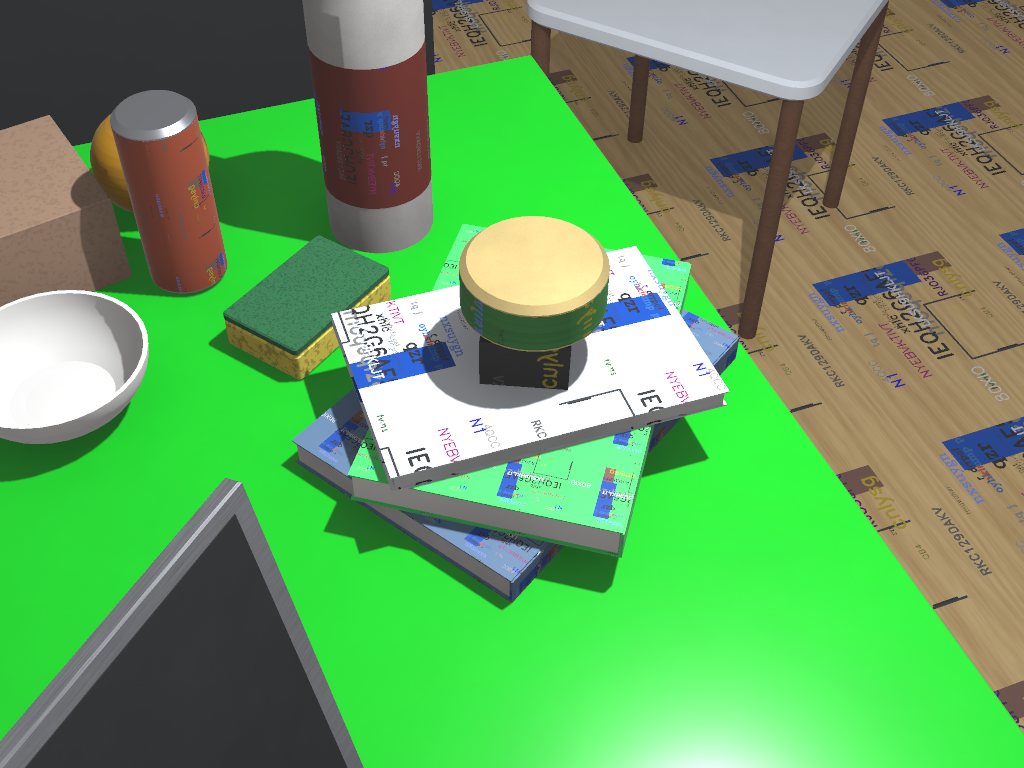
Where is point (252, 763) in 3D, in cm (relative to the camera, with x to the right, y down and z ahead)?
(-10.6, 15.5, 50.7)

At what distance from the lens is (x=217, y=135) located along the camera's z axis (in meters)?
0.987

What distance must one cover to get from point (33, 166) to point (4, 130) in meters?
0.052

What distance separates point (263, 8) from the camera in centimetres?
130.1

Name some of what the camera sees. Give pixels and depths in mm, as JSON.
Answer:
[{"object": "bowl", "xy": [67, 364], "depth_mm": 802}, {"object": "sponge", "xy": [304, 305], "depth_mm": 807}]

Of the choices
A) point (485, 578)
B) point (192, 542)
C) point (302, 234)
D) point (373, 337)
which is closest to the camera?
point (192, 542)

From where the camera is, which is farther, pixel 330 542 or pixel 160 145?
pixel 160 145

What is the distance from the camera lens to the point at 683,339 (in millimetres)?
751

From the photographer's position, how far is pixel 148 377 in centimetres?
80.1

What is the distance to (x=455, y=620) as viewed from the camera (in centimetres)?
67.6

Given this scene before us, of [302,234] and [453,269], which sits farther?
[302,234]

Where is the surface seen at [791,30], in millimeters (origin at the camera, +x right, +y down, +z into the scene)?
(380, -481, 1691)

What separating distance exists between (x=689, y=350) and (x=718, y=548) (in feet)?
0.393

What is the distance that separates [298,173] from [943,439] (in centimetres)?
117.5

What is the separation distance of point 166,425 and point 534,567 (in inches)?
10.01

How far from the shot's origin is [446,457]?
68.5cm

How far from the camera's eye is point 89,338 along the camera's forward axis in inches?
31.69

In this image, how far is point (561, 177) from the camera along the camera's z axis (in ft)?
3.124
